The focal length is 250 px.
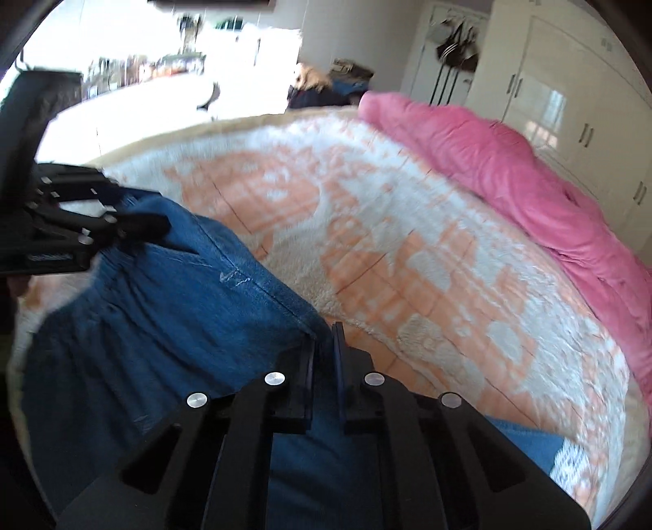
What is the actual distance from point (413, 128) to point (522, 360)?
57.6 cm

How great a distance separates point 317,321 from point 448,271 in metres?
0.216

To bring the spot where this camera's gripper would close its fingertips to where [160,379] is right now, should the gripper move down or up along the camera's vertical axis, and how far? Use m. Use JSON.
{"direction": "down", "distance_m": 0.032}

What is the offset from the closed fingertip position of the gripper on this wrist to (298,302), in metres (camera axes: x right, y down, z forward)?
(-0.015, -0.018, 0.005)

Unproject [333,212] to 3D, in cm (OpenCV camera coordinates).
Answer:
(1.1, -7.0, 30.7)

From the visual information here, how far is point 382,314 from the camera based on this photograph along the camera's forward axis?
0.714ft

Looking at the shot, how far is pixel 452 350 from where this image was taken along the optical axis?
0.203 m

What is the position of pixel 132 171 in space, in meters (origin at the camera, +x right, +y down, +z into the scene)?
(-0.310, -0.158, 0.293)

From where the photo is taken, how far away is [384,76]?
2.149 m

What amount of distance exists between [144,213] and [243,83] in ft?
4.417

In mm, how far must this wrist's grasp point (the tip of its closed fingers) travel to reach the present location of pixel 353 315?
86

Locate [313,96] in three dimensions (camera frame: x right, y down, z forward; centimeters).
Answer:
(-6.8, -108.1, 130.0)

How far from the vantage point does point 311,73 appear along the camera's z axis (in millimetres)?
1237

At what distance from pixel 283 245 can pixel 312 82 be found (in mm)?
1534

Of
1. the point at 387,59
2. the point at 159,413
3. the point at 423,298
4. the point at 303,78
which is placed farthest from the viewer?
the point at 387,59

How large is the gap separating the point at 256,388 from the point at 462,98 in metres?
3.262

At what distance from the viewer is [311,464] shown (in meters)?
0.113

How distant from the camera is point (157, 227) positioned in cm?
13.7

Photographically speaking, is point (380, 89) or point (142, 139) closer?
point (142, 139)

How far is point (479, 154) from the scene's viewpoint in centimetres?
46.2

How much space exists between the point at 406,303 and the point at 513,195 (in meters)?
0.460

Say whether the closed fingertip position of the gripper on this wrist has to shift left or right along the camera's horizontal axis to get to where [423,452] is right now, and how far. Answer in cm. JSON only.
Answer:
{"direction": "right", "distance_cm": 2.3}

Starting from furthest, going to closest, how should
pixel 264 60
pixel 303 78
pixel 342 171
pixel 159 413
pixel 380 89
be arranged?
1. pixel 380 89
2. pixel 303 78
3. pixel 264 60
4. pixel 342 171
5. pixel 159 413

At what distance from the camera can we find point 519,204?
43.4cm

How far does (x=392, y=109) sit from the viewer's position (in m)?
0.591

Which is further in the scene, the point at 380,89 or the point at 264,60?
the point at 380,89

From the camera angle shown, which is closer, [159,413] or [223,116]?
[159,413]
